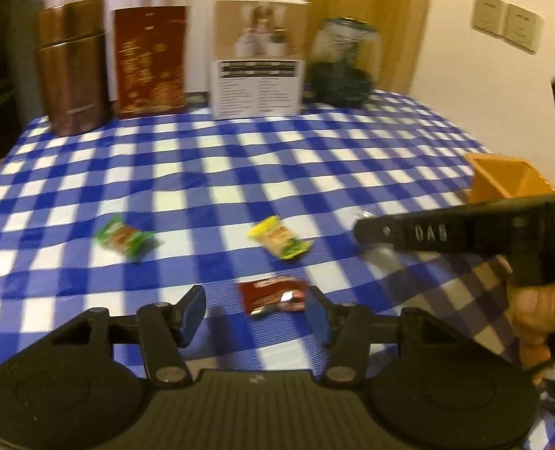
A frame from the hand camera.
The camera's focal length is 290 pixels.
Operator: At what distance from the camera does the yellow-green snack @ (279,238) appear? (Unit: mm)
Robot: About 228 mm from the camera.
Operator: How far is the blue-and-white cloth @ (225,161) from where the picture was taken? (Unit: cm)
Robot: 31.5 cm.
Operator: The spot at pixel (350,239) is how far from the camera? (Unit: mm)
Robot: 251 mm, roughly.
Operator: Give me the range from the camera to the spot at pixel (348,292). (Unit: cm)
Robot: Roughly 20.9 cm from the viewpoint.
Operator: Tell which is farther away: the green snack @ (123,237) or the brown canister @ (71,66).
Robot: It would be the brown canister.
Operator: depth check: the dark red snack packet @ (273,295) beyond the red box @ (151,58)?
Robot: nope
